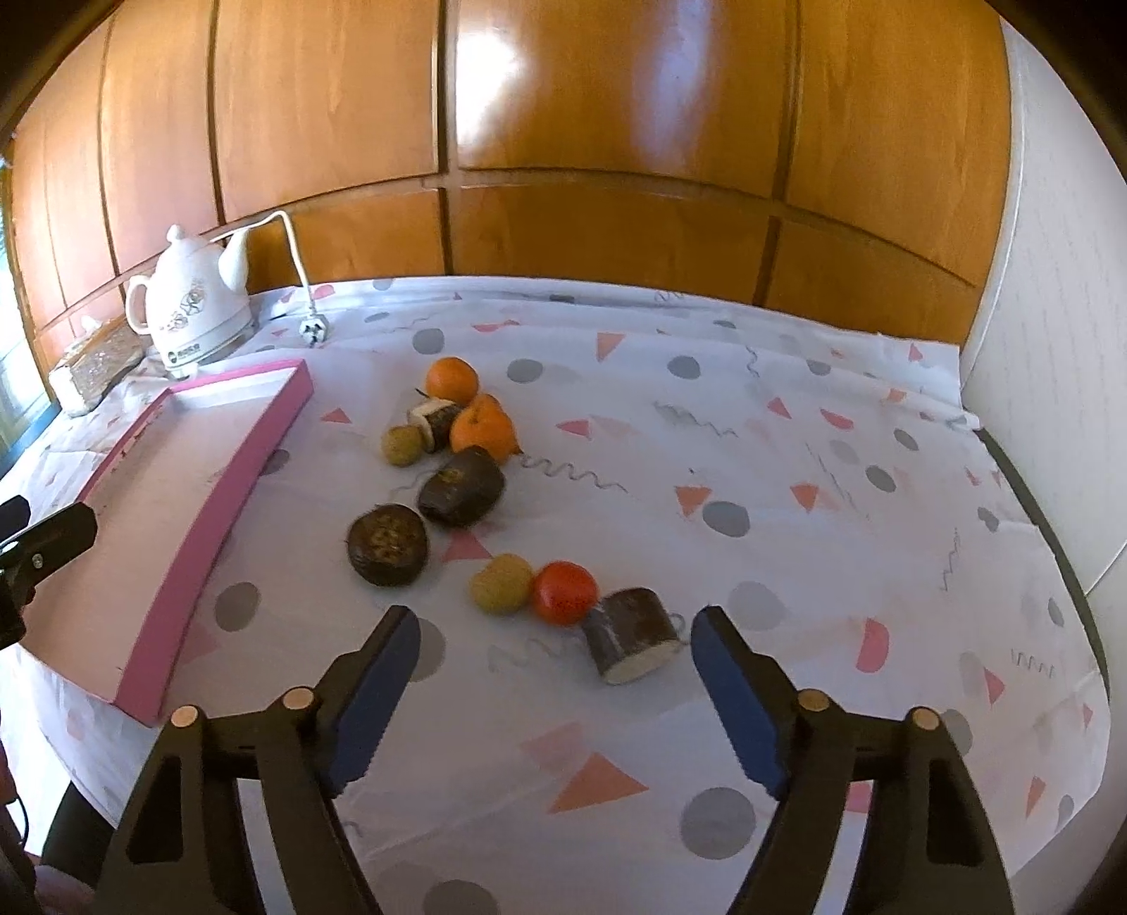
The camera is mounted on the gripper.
Q: What would you say the width of the yellow-green fruit seen at 502,585 is?
(a) 0.015 m
(b) 0.008 m
(c) 0.004 m
(d) 0.029 m
A: (d)
Q: Give the 3D distance separating the white kettle seen at 213,274 and the red fruit seen at 565,589.
(a) 1.056 m
(b) 0.540 m
A: (b)
Q: Of the white kettle seen at 213,274 and the yellow-green fruit seen at 502,585, which lies nearer to the camera?
(a) the yellow-green fruit
(b) the white kettle
A: (a)
